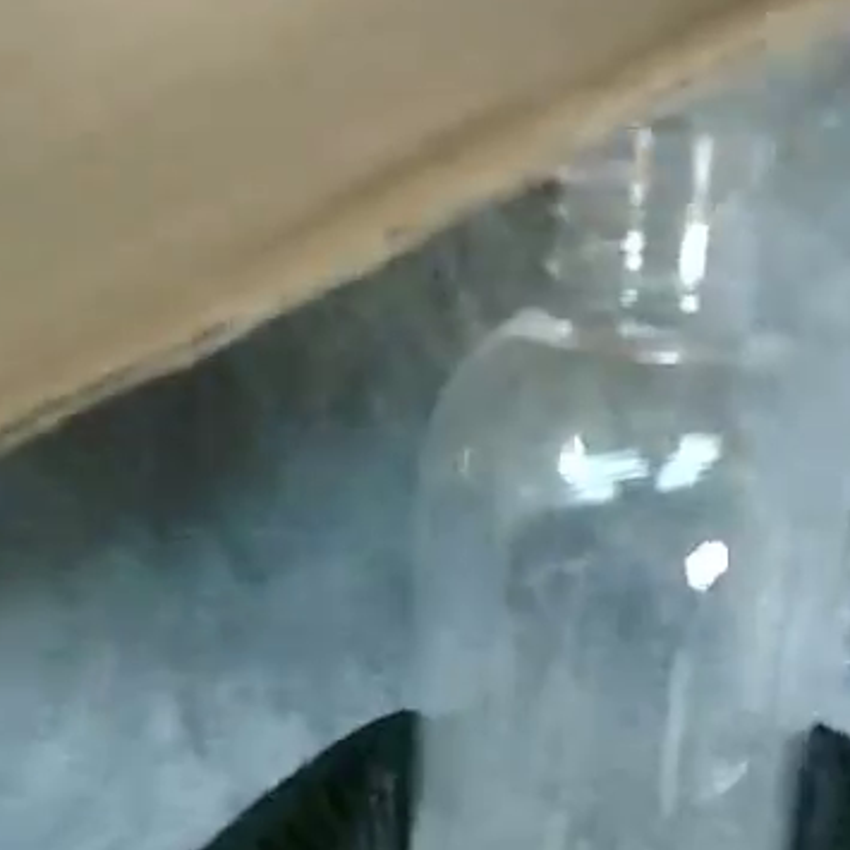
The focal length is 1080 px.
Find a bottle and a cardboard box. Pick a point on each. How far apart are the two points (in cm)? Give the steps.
Bottle: pixel (628, 549), depth ≈ 11.7 cm
Cardboard box: pixel (49, 183), depth ≈ 11.3 cm
Gap in the image plane ≈ 7.2 cm
Depth gap = 11.7 - 11.3 = 0.4 cm
Distance = √(gap in the image plane² + depth gap²) = √(7.2² + 0.4²) = 7.2 cm
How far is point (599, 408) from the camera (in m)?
0.112
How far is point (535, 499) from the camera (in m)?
0.116
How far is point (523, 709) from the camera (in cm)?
12.6
